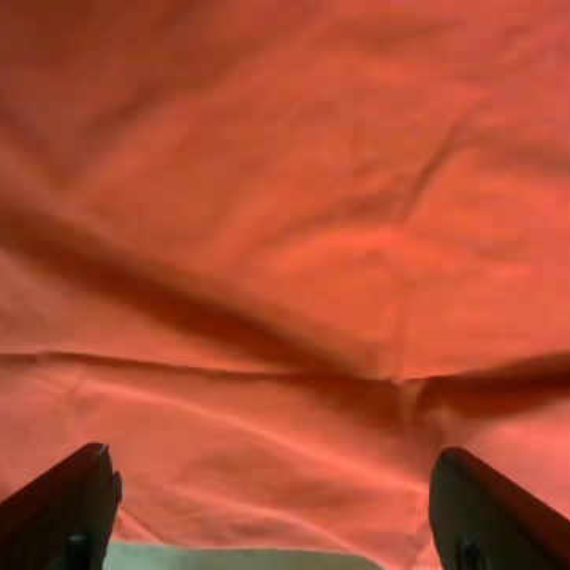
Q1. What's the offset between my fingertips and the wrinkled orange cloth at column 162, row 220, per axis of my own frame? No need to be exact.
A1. 5 centimetres left / 0 centimetres up / 14 centimetres forward

